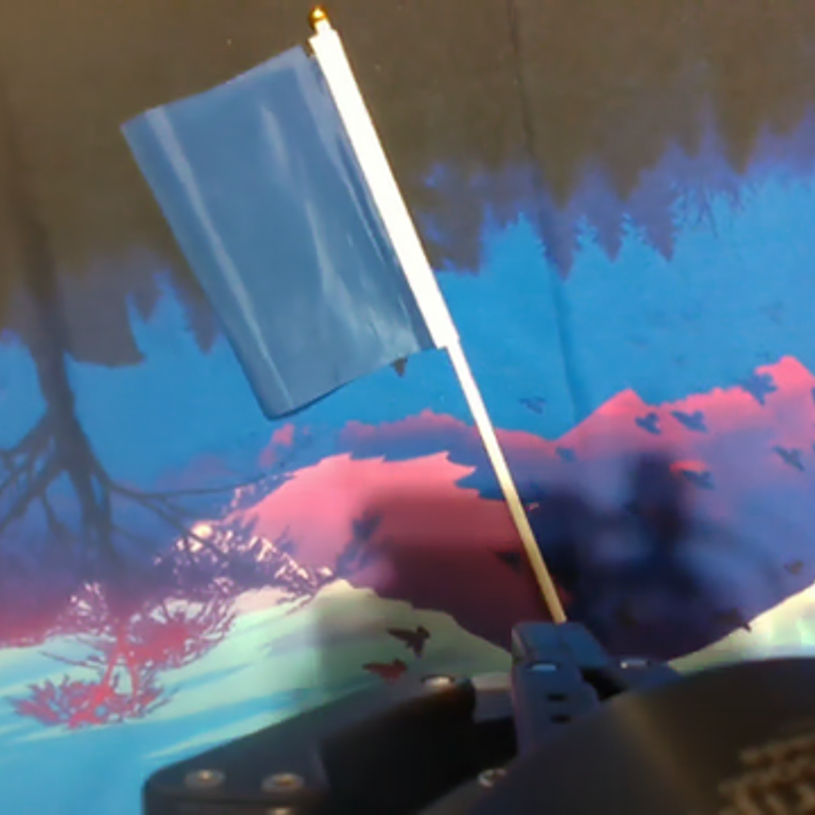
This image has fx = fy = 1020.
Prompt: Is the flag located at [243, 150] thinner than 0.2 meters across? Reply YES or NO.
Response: YES

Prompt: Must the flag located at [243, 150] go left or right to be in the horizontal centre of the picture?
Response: right

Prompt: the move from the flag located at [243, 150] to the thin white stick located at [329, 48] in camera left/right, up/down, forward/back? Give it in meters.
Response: right by 0.039, then up by 0.044, then back by 0.003

